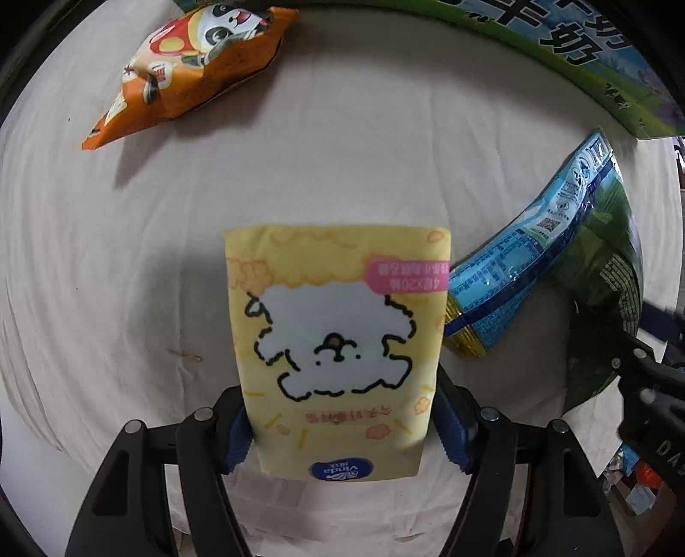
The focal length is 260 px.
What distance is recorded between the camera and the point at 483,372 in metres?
0.114

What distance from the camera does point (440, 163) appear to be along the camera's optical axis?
0.343 ft

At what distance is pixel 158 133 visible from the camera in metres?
0.100

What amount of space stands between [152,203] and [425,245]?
0.438 ft

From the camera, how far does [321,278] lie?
62mm

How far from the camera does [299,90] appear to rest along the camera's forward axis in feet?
0.322

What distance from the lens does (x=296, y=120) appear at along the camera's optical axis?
10.1 centimetres

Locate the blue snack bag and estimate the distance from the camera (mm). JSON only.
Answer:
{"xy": [526, 261], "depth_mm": 93}

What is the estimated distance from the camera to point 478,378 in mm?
114

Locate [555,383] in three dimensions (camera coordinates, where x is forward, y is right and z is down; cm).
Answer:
(11.6, 13.1, 5.8)

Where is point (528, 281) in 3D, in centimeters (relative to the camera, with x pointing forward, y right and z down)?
(9.3, 8.0, -0.4)

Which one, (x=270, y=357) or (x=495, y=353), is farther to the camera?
(x=495, y=353)

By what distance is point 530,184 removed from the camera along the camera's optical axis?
0.104m

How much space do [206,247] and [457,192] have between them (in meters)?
0.119

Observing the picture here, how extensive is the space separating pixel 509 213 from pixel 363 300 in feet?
0.317

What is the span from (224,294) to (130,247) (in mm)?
68

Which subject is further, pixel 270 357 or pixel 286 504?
pixel 286 504

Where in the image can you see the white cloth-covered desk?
(107,265)

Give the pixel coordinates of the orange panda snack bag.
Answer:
(188, 73)

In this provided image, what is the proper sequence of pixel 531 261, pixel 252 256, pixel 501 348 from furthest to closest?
pixel 501 348 > pixel 531 261 > pixel 252 256

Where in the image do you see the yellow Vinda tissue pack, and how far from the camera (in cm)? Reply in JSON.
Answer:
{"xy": [338, 347], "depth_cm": 6.6}
